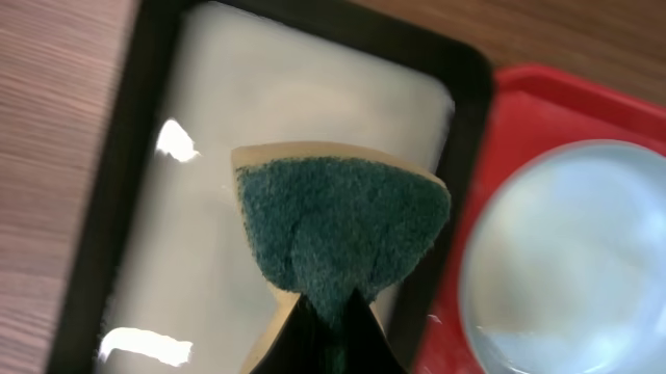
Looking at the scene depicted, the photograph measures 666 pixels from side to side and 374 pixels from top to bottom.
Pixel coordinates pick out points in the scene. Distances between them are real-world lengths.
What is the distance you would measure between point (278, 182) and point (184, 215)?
0.448ft

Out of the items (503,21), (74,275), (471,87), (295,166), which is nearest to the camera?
(295,166)

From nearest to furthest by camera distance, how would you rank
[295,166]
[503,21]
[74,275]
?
[295,166], [74,275], [503,21]

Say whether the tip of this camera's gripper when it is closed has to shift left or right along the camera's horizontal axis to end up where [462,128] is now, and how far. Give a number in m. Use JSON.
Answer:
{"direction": "right", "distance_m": 0.077}

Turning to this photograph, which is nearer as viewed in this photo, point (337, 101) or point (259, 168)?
point (259, 168)

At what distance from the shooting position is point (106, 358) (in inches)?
8.05

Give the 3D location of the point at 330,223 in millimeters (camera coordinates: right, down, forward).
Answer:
(-1, 10, 93)

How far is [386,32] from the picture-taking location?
0.184 metres

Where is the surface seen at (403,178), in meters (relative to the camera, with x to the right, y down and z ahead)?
(0.021, -0.003, 0.101)

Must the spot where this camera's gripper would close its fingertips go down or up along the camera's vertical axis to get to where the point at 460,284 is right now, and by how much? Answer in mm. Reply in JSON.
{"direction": "down", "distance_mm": 31}

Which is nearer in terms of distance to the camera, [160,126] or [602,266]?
[160,126]

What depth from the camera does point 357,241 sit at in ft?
0.313

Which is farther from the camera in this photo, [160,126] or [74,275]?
[160,126]

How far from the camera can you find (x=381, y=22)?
176mm

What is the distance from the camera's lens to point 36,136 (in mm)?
195

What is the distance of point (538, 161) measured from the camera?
8.95 inches

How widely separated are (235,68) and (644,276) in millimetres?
316

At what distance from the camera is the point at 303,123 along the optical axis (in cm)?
20.8

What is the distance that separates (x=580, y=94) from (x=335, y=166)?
0.207m

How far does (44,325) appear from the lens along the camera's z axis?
202 mm

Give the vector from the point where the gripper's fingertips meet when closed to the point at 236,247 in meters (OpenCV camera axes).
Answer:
(-0.059, 0.003, 0.114)

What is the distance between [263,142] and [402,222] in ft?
0.421

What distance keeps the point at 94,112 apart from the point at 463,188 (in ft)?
0.717

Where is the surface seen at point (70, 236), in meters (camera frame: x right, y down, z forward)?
(-0.158, 0.029, 0.201)

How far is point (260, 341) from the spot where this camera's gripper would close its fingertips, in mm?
139

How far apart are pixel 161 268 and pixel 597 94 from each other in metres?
0.295

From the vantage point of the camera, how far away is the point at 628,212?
23.5 centimetres
